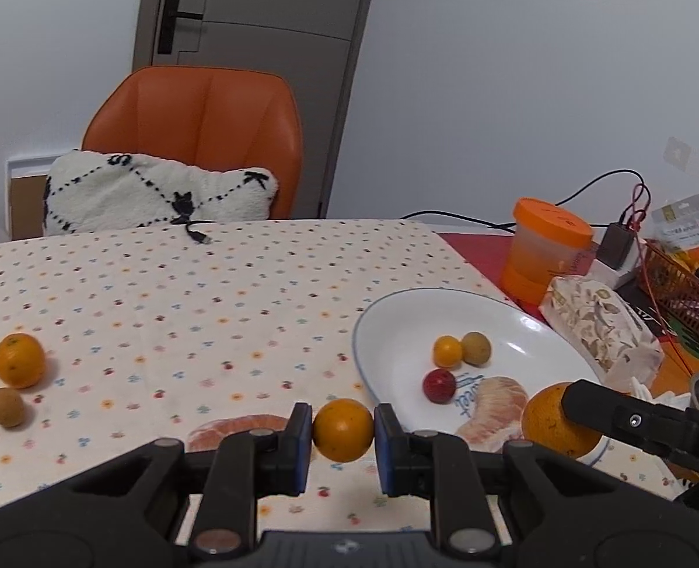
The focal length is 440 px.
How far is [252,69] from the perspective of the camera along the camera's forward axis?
1.421 meters

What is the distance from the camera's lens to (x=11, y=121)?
3.542 feet

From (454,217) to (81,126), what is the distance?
1277mm

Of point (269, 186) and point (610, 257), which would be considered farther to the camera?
point (269, 186)

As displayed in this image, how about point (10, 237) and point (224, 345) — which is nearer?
point (224, 345)

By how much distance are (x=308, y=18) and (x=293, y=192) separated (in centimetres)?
102.3

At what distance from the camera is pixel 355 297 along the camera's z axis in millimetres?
394

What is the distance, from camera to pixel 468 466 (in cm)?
8.5

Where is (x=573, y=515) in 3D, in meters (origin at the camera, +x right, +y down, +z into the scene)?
(0.038, 0.039, 0.059)

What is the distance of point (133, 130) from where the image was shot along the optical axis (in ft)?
2.476

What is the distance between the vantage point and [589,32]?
733mm

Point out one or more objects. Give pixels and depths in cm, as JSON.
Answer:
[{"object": "bench", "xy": [128, 295], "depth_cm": 33.0}, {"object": "small orange", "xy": [342, 430], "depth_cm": 13.5}]

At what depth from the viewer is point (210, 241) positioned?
43.8cm

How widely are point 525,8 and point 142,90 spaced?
911 millimetres

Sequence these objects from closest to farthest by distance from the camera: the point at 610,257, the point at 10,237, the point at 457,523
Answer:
the point at 457,523
the point at 610,257
the point at 10,237

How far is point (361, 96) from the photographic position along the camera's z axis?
156.4cm

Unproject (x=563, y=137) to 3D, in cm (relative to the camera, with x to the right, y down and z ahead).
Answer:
(47.8, -33.4, 85.3)

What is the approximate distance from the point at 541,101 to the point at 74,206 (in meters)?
1.006
